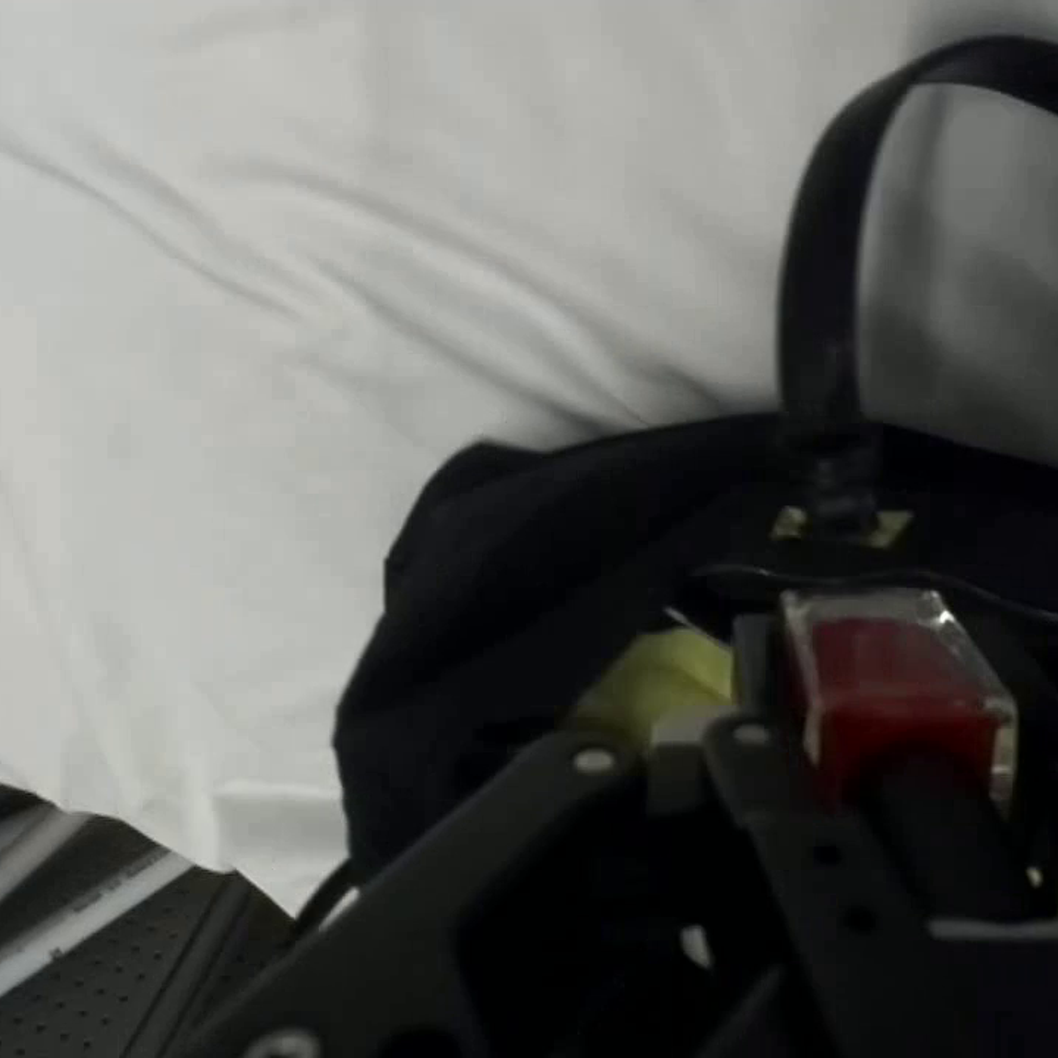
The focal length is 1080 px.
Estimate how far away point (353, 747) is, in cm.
22.7
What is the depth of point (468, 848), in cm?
10.4
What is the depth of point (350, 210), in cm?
32.1
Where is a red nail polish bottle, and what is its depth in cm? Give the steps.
Location: (898, 684)
Edges: (806, 704), (1005, 690)
Span in the image = sqrt((1005 - 806)^2 + (704 - 690)^2) = 199 px
Actual span: about 2.6 cm
Distance from the camera = focal length * actual span / span in the image = 1080 * 2.6 / 199 = 14.1 cm
